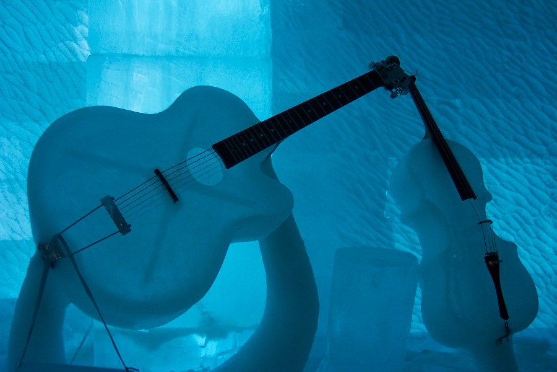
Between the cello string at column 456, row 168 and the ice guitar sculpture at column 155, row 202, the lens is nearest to the ice guitar sculpture.
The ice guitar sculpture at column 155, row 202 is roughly 0.54 meters across.
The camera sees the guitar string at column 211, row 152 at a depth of 1.48 meters.
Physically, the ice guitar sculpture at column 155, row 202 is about 1.16 meters in length.
